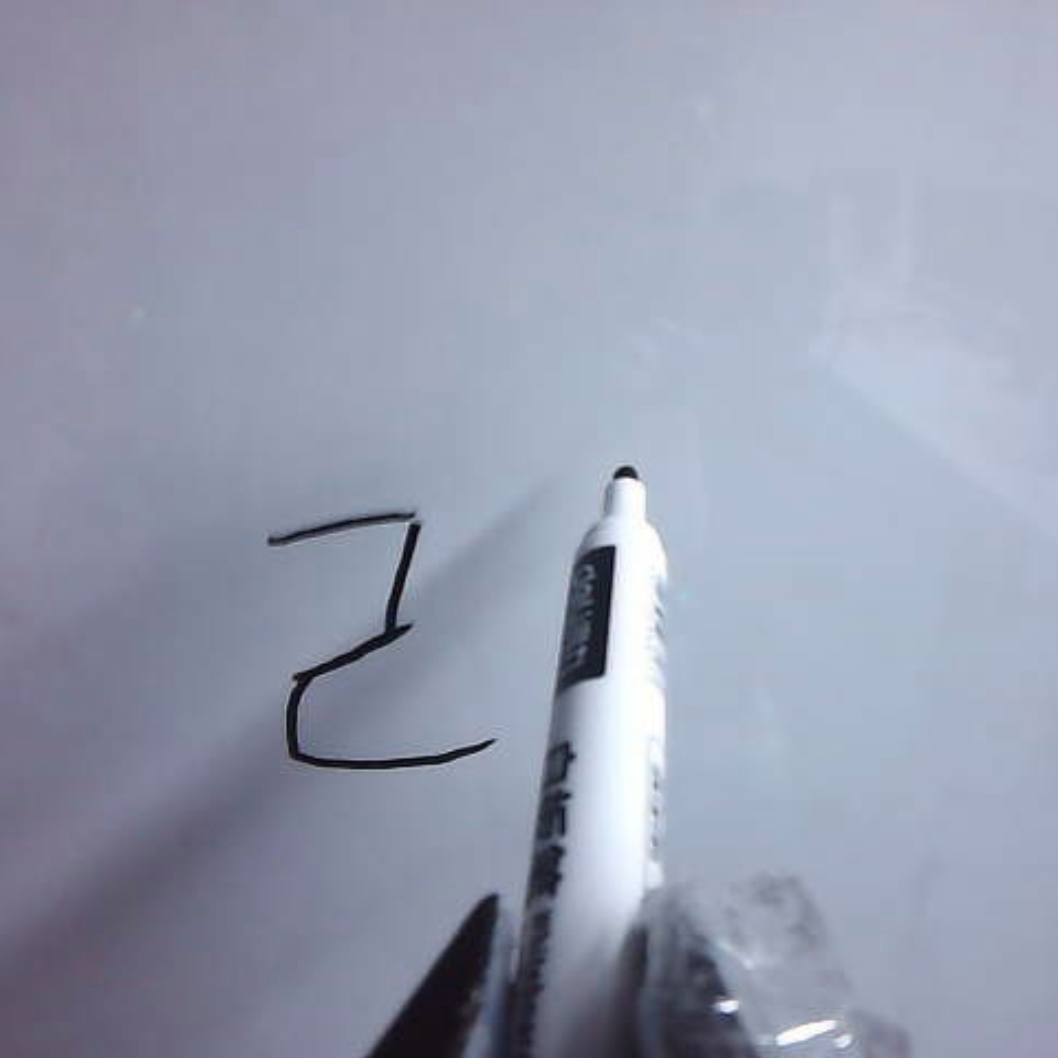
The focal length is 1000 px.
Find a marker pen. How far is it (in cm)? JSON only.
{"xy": [596, 860], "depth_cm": 10.2}
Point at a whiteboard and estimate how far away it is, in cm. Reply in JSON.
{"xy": [948, 307], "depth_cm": 22.6}
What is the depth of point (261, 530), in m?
0.24
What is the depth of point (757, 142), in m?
0.21
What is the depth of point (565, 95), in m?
0.21
